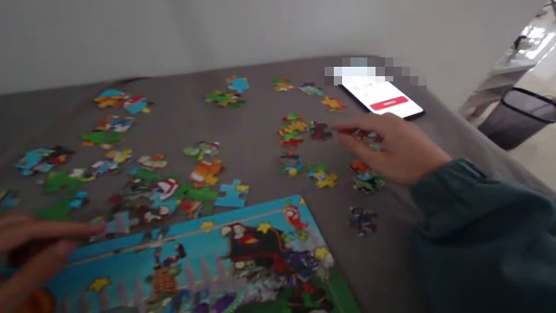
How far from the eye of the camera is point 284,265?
307 millimetres

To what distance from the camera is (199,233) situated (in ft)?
1.06

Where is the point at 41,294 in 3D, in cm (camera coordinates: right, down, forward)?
(-15.8, 12.0, 29.2)

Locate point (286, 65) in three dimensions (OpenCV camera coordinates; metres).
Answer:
(0.012, -0.194, 0.513)

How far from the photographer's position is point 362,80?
0.47m

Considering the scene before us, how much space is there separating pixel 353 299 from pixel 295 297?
0.04 meters

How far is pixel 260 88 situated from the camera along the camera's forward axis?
45.7cm

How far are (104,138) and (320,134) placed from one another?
9.07 inches

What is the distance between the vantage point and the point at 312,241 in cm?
32.2

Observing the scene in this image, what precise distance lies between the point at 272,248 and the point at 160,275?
0.09m

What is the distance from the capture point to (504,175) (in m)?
0.38

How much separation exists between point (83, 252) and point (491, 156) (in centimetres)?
44.1

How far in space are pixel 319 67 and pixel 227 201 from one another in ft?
1.03

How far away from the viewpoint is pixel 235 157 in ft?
1.25

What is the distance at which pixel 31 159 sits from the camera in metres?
0.36

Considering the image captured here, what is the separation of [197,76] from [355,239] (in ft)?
1.10

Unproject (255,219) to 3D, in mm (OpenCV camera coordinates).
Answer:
(-17, 73, 335)

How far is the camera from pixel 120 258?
0.31 meters
